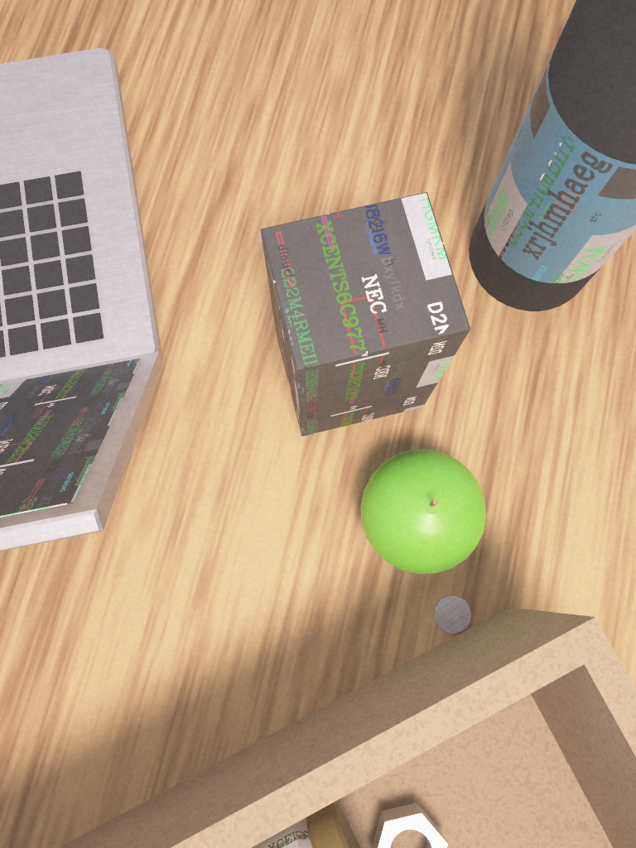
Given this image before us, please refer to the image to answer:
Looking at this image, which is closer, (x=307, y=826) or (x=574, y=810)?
(x=307, y=826)

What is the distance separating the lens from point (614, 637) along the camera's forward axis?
0.378 meters

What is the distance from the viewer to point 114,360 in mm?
398

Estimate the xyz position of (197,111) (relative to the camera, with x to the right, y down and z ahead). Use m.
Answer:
(-0.079, -0.204, 0.452)

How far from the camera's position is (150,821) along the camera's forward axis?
30.6cm

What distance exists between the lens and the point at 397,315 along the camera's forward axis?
28.3 cm

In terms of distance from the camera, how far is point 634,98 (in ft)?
0.805

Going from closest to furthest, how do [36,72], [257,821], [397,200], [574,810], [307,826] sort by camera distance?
[257,821] < [397,200] < [307,826] < [574,810] < [36,72]

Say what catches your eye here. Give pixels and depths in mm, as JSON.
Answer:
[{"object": "box", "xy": [363, 310], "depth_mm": 283}]

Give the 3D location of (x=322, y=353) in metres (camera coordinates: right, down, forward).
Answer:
(0.002, -0.029, 0.279)

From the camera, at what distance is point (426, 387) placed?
36.2cm

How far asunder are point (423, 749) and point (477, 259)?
0.276 metres

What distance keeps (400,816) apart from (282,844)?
0.211ft

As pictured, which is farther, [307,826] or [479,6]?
[479,6]

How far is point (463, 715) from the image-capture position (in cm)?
25.6

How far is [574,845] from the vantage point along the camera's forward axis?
0.352 m

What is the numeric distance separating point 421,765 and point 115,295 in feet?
1.022

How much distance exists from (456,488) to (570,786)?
0.169m
